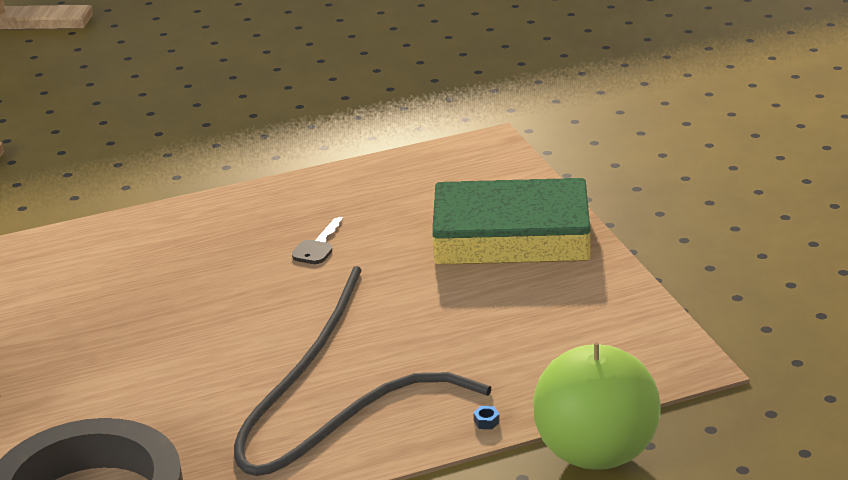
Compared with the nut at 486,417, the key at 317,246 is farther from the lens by sixteen centimetres.
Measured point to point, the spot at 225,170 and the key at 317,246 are fourteen centimetres apart.
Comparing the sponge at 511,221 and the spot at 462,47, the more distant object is the spot at 462,47.
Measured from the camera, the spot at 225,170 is one hundred nineteen centimetres away.
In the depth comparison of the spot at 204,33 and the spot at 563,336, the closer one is the spot at 563,336.
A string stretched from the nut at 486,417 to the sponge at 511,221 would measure seventeen centimetres.
